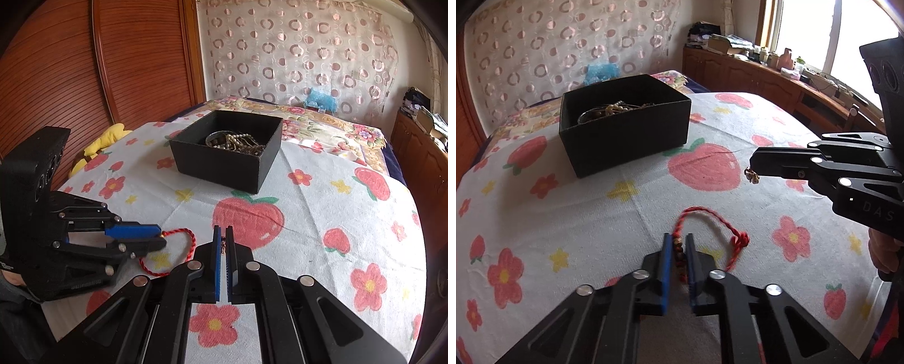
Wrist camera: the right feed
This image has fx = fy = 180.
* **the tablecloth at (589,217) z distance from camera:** 5.4 inches.
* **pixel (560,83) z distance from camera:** 54.7 inches.
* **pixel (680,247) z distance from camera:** 4.6 inches.
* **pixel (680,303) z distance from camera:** 3.9 inches.
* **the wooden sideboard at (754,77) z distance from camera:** 48.0 inches.
